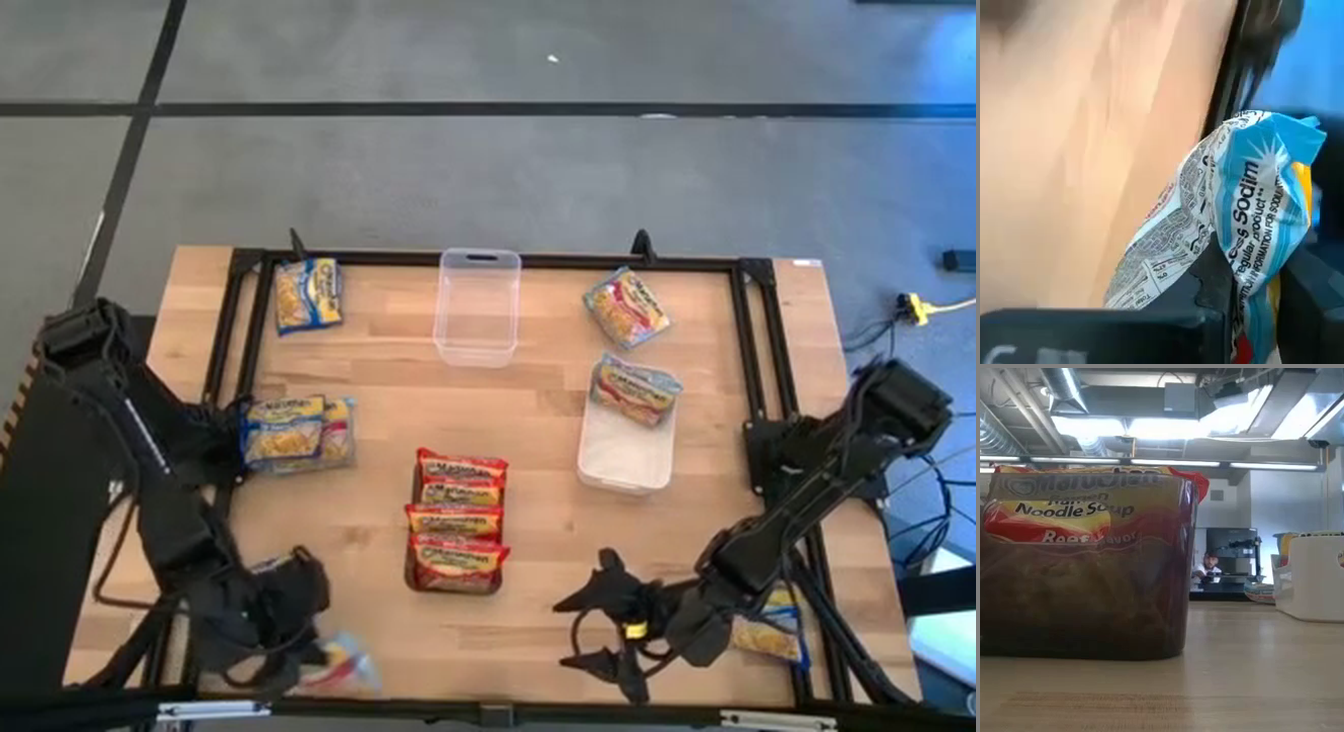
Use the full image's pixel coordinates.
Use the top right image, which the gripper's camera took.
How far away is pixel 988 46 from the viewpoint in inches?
8.29

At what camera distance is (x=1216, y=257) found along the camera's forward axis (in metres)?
0.081

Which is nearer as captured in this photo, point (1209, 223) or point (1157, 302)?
point (1157, 302)

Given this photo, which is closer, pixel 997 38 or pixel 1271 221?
pixel 1271 221

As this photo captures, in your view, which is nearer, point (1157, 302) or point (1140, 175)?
point (1157, 302)

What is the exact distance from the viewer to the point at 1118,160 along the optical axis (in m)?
0.243

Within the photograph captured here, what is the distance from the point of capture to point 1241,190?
0.079m

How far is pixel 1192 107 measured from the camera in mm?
279

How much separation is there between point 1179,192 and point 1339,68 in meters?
2.010

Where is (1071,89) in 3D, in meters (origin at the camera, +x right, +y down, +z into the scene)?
(-0.059, -0.062, 0.232)

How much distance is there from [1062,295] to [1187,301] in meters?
0.177

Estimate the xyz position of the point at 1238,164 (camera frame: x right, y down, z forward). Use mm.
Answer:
(19, -4, 80)

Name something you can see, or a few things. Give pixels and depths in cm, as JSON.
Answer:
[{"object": "blue-labelled crinkled plastic ramen packet", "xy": [1241, 212], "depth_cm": 7.8}]

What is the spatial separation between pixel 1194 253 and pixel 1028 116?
0.543 ft

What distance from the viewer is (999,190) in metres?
0.207

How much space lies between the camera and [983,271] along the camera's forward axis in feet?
0.655

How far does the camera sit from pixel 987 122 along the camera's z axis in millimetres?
207

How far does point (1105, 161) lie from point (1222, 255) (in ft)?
0.556
